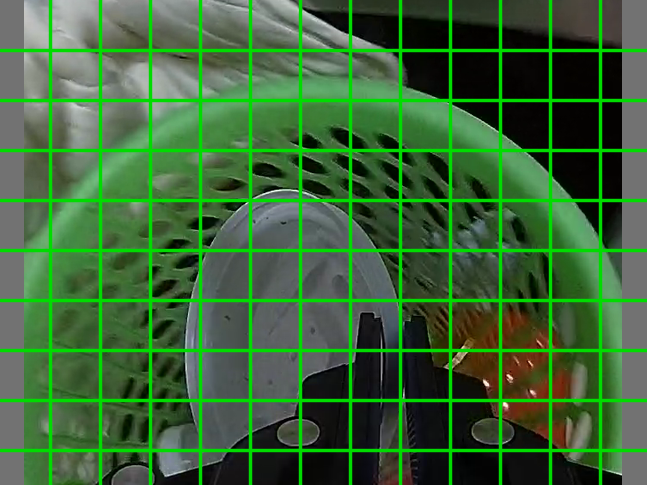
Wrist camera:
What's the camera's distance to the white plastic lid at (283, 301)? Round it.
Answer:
Roughly 0.16 meters.
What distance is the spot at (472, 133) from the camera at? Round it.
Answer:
Somewhere near 0.21 meters.
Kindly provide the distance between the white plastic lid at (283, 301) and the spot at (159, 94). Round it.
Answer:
Close to 0.18 meters.
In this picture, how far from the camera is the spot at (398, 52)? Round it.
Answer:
Approximately 0.25 meters.
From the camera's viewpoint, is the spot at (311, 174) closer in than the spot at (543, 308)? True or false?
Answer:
False.
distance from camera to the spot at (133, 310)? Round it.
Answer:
It's about 0.29 meters away.
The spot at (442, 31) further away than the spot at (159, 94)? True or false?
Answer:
False.
